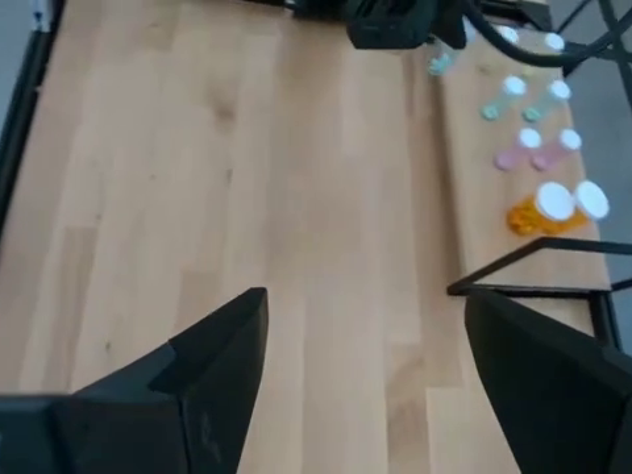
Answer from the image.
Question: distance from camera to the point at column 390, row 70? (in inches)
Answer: about 24.8 in

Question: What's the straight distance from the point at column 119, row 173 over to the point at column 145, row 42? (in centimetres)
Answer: about 19.6 cm

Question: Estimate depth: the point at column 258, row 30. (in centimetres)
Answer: about 60.8 cm

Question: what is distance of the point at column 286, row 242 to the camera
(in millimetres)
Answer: about 514 mm

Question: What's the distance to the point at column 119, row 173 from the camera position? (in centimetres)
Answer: about 50.4 cm

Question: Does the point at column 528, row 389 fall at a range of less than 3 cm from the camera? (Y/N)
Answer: N

